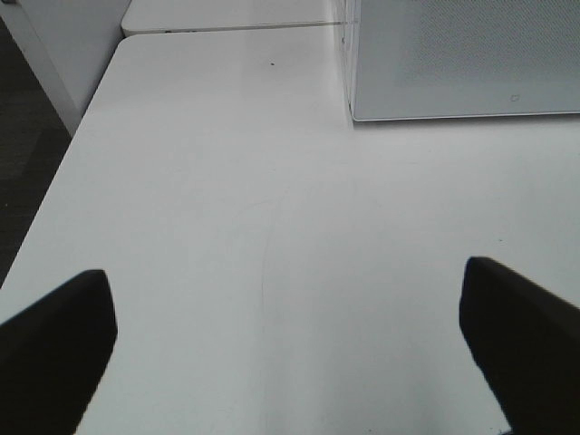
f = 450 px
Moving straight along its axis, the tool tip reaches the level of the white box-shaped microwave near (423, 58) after 0.375 m.
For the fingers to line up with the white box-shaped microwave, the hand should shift 0.143 m to the right.
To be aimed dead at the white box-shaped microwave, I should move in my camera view up.
